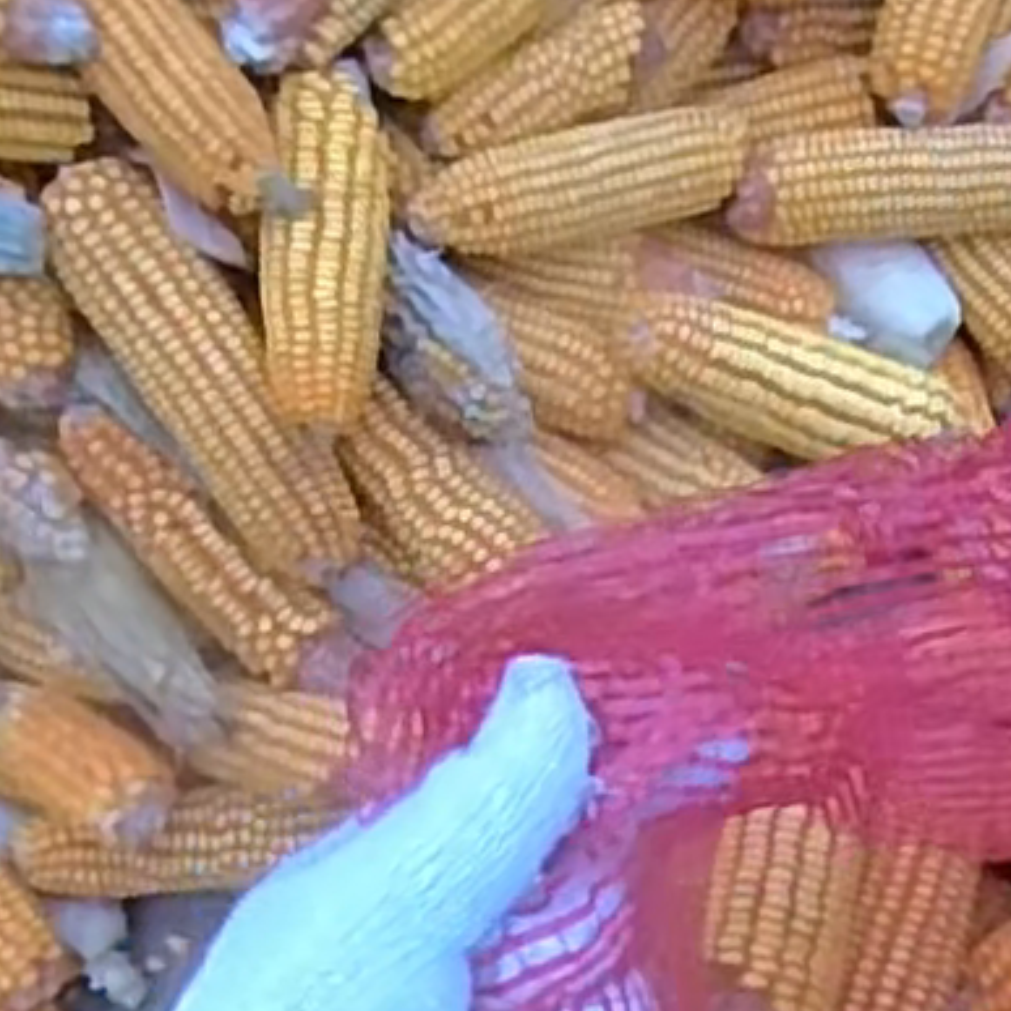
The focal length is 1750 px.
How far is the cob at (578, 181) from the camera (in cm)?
71.7
